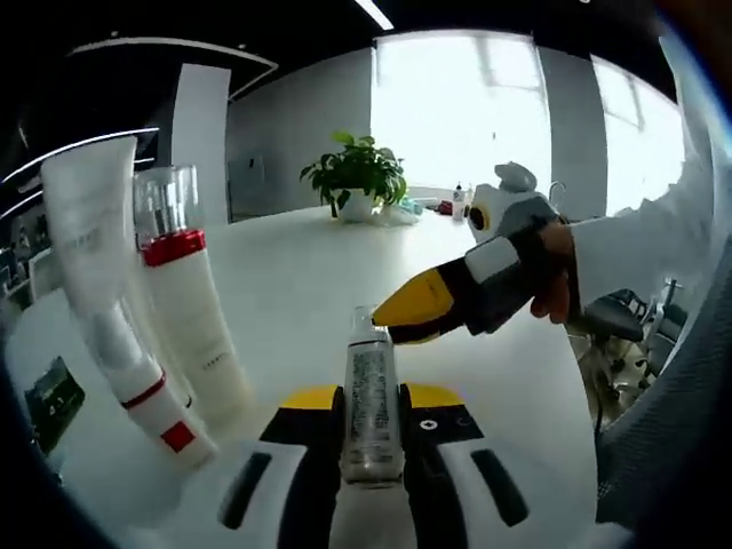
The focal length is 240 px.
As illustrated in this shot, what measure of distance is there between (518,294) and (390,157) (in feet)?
2.935

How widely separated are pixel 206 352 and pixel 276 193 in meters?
3.095

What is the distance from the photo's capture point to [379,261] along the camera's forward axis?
46.0 centimetres

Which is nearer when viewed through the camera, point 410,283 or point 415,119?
point 410,283

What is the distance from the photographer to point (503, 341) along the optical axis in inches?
8.76

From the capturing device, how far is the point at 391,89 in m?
1.932

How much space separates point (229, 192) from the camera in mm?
2946

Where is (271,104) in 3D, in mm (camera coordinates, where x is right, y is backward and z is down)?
(-1325, -2440, -2276)

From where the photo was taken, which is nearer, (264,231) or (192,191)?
(192,191)

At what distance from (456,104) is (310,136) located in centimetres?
163.0

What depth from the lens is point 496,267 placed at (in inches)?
5.03

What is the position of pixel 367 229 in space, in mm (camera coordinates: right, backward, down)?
(-10, -749, -143)

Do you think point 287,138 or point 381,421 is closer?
point 381,421

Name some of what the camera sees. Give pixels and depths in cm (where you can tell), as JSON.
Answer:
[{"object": "white tube", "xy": [109, 286]}, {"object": "potted plant", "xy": [358, 177], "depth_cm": 77.7}, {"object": "red-collared bottle", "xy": [188, 297], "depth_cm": 10.0}, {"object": "white round table", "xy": [297, 275], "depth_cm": 38.6}]

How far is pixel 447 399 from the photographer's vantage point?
0.084m

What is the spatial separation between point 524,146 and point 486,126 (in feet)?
1.291

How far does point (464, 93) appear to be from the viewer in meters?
1.668

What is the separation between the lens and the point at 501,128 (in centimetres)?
165.9
